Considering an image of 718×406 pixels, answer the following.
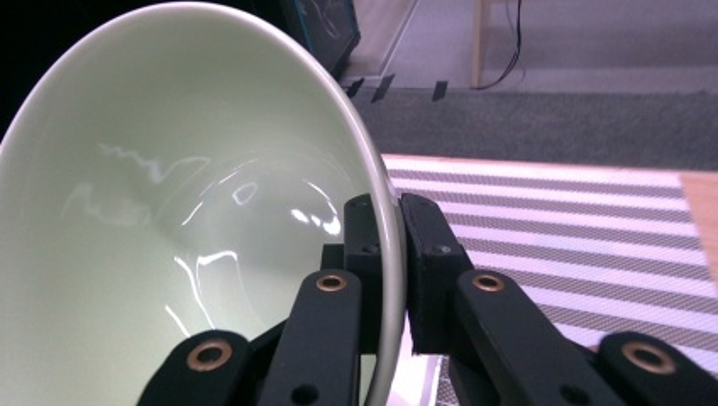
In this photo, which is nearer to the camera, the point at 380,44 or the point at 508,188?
the point at 508,188

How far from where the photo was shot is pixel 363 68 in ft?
5.84

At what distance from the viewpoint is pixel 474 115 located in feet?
4.54

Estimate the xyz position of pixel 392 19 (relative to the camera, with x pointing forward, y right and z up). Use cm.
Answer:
(206.4, 19.0, 103.2)

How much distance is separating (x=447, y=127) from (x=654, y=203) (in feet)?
3.76

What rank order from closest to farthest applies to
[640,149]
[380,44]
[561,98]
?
[640,149] < [561,98] < [380,44]

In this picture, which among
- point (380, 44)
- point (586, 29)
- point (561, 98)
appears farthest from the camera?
point (380, 44)

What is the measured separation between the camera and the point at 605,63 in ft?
4.73

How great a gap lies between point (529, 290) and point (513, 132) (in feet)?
3.83

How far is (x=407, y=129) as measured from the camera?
140.7 centimetres

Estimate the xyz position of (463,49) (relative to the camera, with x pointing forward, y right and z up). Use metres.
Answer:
(1.710, 0.489, 0.713)

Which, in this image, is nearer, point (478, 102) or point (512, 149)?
point (512, 149)

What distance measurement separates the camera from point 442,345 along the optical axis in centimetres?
7.4

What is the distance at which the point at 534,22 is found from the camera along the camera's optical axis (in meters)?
1.74

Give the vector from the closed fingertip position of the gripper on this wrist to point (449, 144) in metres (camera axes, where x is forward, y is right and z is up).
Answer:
(1.199, 0.316, 0.213)

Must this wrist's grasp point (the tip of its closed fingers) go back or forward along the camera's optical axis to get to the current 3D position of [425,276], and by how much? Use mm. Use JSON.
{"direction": "back", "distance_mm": 40}

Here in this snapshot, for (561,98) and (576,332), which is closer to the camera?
(576,332)

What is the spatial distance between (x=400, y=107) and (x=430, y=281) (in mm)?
1501

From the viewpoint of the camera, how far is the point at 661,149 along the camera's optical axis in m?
1.11

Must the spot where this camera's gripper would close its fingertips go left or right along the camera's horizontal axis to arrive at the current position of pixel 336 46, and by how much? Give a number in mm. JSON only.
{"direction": "left", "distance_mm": 107}

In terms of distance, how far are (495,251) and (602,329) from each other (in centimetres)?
7.9

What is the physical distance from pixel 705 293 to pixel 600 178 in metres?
0.10

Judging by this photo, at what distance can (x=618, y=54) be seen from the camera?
1456 mm

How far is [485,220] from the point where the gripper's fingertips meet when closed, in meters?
0.20

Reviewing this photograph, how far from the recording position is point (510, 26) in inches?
69.12

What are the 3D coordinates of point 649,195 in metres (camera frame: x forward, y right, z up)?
(0.272, 0.217, 0.005)

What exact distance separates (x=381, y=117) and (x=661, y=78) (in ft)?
3.35
